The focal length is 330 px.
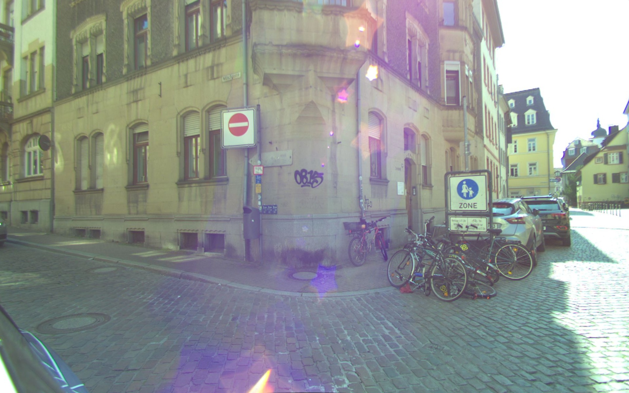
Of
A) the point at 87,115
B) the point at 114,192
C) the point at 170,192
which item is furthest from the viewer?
the point at 87,115

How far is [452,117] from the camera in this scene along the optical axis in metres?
14.2

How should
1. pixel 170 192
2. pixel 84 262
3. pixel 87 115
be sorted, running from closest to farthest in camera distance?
pixel 84 262, pixel 170 192, pixel 87 115

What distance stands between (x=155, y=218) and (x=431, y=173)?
996 centimetres

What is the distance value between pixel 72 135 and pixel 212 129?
698cm

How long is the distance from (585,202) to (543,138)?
2006cm

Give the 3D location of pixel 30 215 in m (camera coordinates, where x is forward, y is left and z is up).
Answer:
(13.60, 11.62, -0.83)

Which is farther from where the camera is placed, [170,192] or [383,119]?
[383,119]

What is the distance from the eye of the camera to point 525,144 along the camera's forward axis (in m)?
39.8

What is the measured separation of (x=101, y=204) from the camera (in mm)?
10991

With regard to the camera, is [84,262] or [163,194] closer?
[84,262]

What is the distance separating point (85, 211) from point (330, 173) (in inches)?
369

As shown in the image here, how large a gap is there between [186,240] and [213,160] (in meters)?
2.30

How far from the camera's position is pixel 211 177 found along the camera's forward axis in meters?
8.70

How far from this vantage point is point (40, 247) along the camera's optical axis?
9.55 m

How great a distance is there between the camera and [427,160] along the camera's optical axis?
12928mm

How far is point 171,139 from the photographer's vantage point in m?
9.20

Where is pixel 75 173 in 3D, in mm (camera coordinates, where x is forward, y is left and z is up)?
(11944, 8558, 785)

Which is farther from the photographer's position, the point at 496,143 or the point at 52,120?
the point at 496,143

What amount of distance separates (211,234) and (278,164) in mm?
2756

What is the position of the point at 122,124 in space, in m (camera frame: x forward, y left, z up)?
(10.43, 5.98, 2.20)

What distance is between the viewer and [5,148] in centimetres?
1572

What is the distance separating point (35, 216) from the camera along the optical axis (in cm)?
1367
